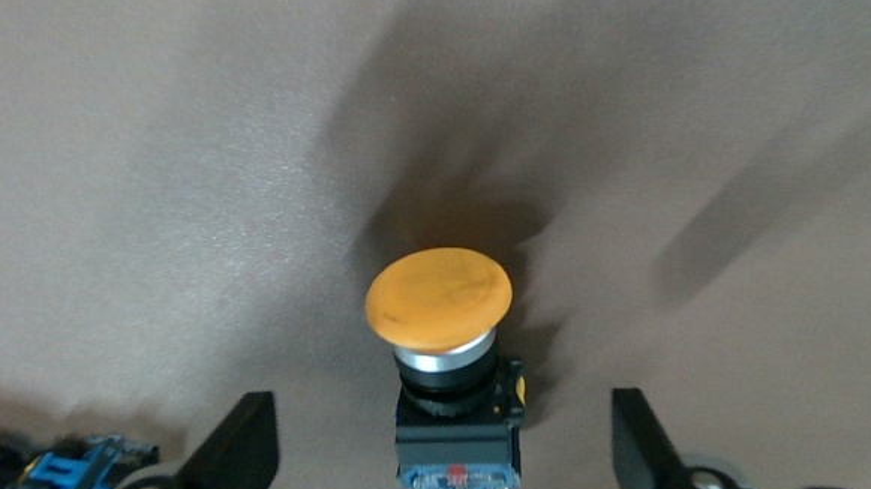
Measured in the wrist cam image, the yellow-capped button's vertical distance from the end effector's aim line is 3 centimetres up.
